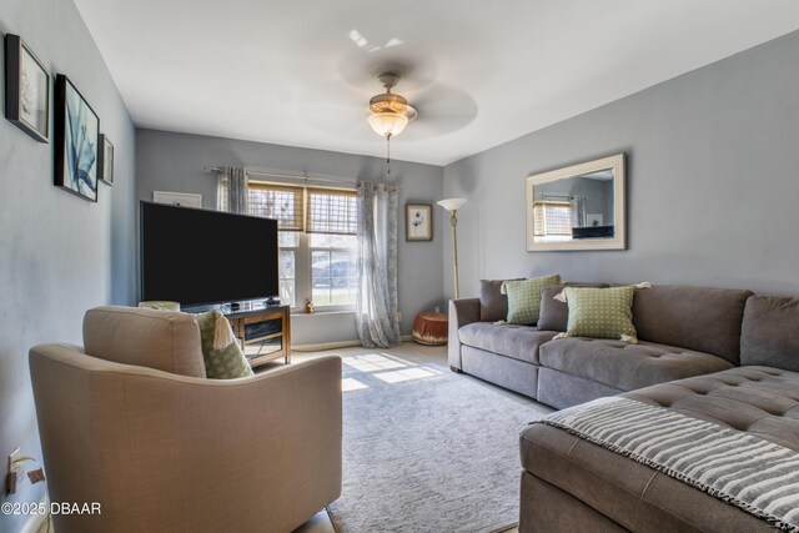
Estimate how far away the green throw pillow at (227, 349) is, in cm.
144.6
